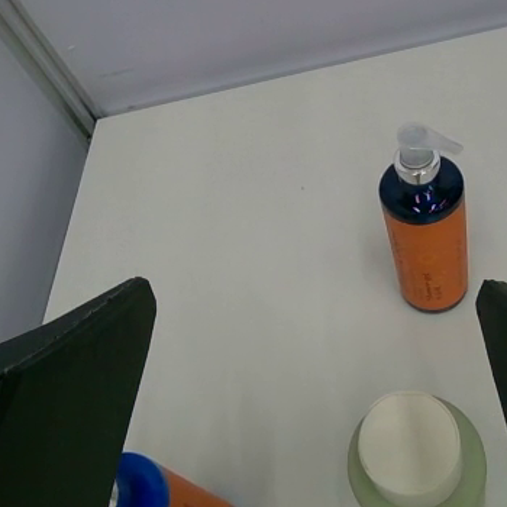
Side to side, the width of the pump-topped bottle at column 422, row 197 is about 5.2 cm.
Seen from the camera, the pump-topped bottle at column 422, row 197 lies at a depth of 35.5 cm.
Relative to the camera, the green bottle at column 416, row 458 sits at a depth of 24.7 cm.
